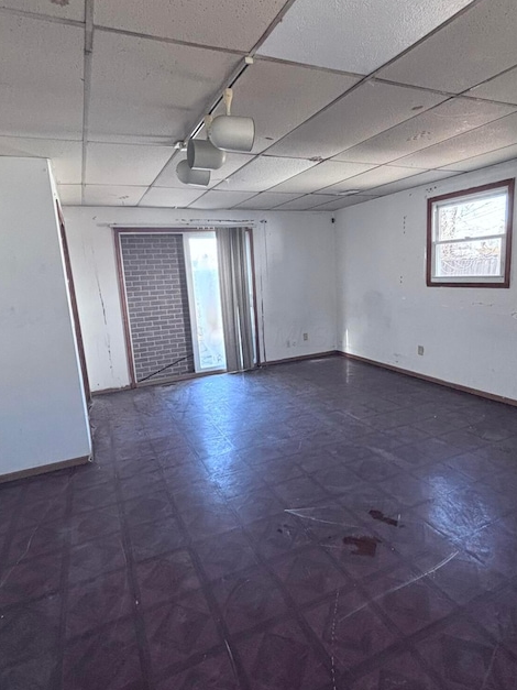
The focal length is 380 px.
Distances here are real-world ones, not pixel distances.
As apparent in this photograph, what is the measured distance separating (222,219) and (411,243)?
8.38 ft

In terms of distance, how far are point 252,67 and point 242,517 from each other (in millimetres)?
2389

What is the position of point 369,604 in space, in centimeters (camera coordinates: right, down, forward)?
(49, 114, 169)

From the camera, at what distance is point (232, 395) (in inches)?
183

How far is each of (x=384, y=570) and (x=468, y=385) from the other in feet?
9.82

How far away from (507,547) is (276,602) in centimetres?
124

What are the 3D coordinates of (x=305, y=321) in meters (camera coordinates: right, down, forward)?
(0.76, -0.39, 6.12)

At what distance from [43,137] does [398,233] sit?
4.07 metres

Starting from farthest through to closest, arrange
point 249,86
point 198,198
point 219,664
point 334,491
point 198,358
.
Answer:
point 198,358
point 198,198
point 334,491
point 249,86
point 219,664

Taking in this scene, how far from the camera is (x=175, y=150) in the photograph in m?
2.65

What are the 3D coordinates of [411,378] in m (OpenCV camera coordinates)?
(2.00, 0.42, 4.92)

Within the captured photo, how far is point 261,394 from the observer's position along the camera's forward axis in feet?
15.2

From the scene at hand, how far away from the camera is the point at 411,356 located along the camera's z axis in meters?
4.93

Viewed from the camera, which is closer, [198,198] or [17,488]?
[17,488]

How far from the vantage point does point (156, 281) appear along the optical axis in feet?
18.1

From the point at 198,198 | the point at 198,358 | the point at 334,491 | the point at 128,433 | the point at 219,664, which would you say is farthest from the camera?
the point at 198,358

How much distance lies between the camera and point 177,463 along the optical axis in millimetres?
3042

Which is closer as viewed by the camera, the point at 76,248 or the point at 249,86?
the point at 249,86

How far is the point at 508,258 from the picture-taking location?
3.64 m

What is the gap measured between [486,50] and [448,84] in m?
0.31

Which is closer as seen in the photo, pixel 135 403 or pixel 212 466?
pixel 212 466

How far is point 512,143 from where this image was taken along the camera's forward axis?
2.99m

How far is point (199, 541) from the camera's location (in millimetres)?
2140
